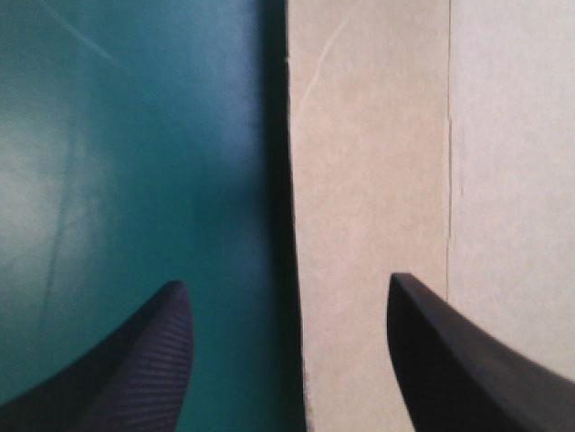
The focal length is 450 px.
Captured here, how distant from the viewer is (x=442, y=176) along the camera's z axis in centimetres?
22.6

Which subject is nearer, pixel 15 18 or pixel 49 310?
pixel 15 18

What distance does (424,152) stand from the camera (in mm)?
222

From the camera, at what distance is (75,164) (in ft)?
0.646

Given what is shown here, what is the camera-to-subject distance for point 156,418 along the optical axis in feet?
0.305

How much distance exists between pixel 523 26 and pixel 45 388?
0.796 feet

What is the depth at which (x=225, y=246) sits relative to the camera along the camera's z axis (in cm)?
21.5

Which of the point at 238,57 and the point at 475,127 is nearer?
the point at 238,57

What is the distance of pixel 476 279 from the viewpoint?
0.787 ft

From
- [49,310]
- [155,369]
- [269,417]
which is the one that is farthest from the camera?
[269,417]

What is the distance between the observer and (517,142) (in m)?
0.229

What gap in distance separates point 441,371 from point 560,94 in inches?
7.90

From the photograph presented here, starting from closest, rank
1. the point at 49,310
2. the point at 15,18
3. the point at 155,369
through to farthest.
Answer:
the point at 155,369, the point at 15,18, the point at 49,310

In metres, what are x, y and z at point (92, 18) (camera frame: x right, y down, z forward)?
(-0.082, -0.083, 0.187)

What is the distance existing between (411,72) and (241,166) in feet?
0.304

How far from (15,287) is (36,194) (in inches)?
1.66

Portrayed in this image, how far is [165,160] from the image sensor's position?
203mm

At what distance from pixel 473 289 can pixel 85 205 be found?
7.70 inches

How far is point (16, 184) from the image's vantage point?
0.194 metres

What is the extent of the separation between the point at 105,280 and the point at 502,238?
7.78 inches

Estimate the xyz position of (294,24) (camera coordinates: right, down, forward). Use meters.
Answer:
(0.002, -0.068, 0.157)

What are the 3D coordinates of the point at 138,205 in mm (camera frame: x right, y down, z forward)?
(-68, -5, 205)

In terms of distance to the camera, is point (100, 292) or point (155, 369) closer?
point (155, 369)
